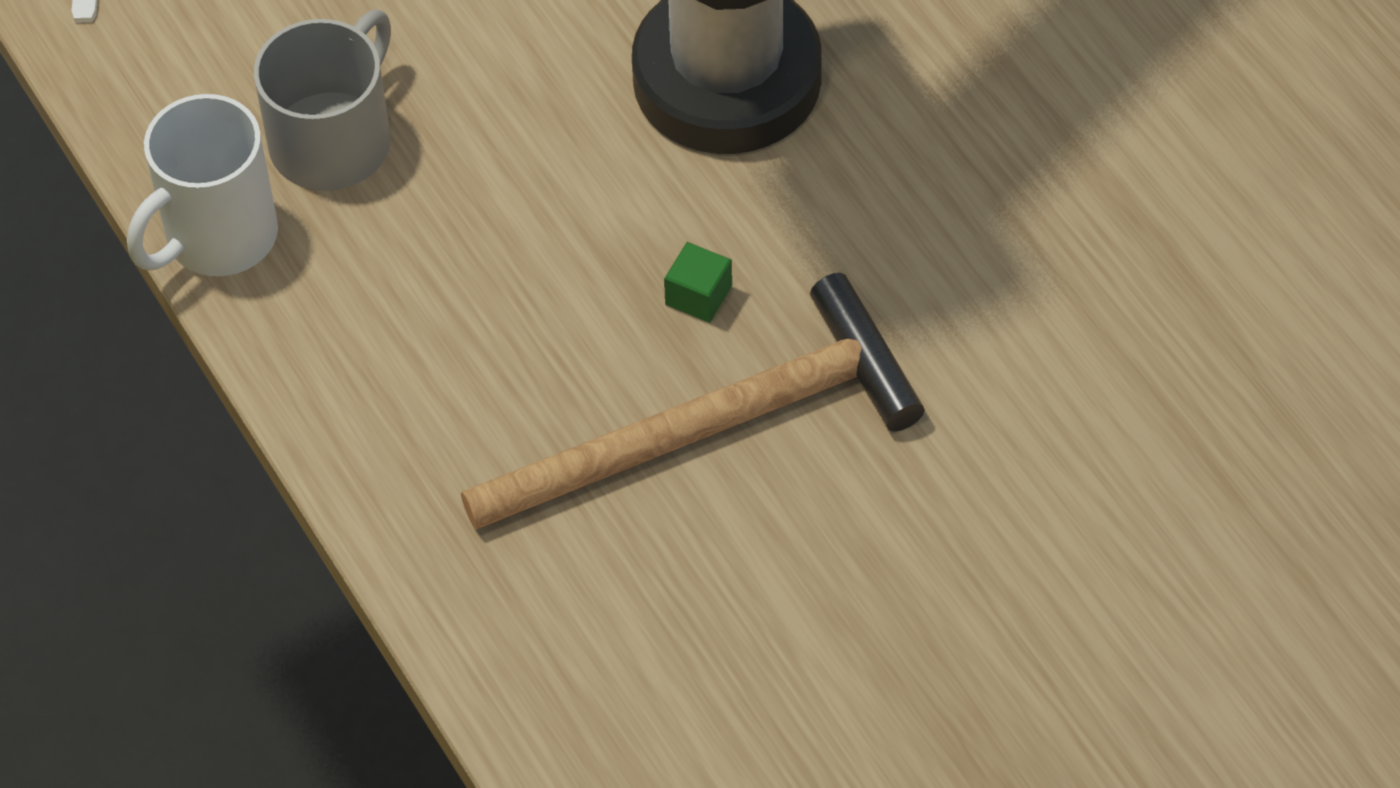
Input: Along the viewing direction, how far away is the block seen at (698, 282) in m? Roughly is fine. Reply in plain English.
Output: I'd estimate 2.3 m.
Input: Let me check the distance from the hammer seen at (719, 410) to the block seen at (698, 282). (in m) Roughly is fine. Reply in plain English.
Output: The distance is about 0.1 m.
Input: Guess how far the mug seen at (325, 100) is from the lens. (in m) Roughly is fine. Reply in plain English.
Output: It's roughly 2.4 m from the lens.
